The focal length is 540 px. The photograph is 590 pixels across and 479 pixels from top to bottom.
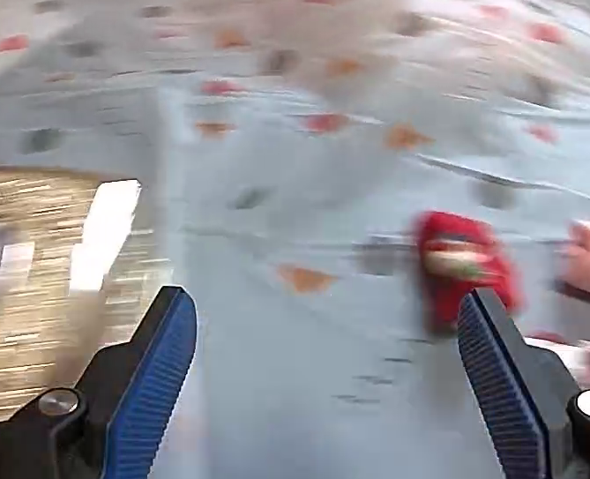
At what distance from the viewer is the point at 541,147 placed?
393mm

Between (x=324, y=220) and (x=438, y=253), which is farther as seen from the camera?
(x=324, y=220)

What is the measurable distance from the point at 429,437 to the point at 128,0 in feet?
1.957

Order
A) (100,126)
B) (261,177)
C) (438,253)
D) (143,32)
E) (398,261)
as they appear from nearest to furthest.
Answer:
(438,253) → (398,261) → (261,177) → (100,126) → (143,32)

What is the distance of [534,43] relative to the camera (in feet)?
1.455

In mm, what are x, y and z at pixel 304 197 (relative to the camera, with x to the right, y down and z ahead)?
(6, -28, 363)

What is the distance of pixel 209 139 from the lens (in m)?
0.404

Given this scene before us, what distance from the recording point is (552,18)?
483 millimetres

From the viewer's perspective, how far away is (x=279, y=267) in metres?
0.336

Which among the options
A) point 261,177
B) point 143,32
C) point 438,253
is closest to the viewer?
point 438,253

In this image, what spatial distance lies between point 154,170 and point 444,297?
8.70 inches

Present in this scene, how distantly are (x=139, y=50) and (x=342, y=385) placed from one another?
1.366ft

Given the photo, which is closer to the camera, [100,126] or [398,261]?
[398,261]

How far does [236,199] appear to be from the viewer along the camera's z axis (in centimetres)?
36.6

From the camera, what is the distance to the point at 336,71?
0.446 metres

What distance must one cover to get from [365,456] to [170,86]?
0.339 metres

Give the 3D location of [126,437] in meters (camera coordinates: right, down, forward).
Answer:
(-0.026, 0.031, 0.077)

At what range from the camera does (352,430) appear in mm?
267

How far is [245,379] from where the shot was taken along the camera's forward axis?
0.289 meters

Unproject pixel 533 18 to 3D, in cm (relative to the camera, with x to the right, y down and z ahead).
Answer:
(23.4, -21.1, 45.9)

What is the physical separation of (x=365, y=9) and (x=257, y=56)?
0.120 m

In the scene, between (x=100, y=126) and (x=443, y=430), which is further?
(x=100, y=126)

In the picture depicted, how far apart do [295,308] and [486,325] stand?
226 mm
